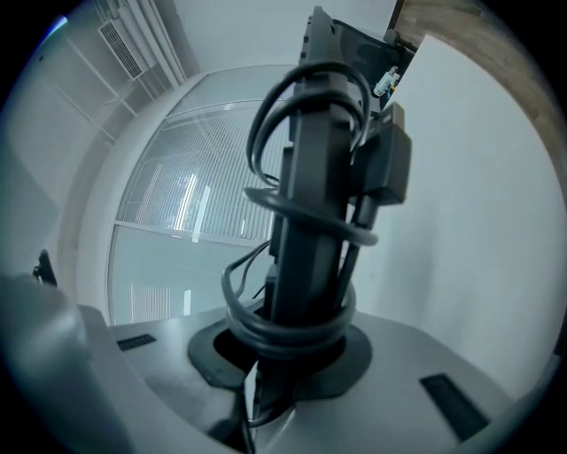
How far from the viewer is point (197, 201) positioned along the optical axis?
603 millimetres

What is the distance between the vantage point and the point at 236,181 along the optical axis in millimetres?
622

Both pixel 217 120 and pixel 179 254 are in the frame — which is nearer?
pixel 179 254

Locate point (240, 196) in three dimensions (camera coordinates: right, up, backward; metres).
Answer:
(-0.206, 0.154, -0.604)

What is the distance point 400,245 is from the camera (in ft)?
0.84

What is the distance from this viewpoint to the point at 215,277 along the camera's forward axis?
0.52 metres

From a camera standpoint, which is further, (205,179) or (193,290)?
(205,179)

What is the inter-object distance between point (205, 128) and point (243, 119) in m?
0.27

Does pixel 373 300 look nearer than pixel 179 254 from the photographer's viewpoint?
Yes

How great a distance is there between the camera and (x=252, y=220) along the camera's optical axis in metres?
0.58

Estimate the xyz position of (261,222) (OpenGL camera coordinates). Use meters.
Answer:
(-0.099, 0.030, -0.578)

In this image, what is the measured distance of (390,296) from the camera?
0.839 ft

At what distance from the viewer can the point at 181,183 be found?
0.63m

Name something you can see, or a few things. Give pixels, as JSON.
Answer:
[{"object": "wound cable", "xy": [297, 338]}]

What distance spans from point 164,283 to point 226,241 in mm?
408

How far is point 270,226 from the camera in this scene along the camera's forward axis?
0.57 metres

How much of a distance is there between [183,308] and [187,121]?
1281mm

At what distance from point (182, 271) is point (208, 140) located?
775mm
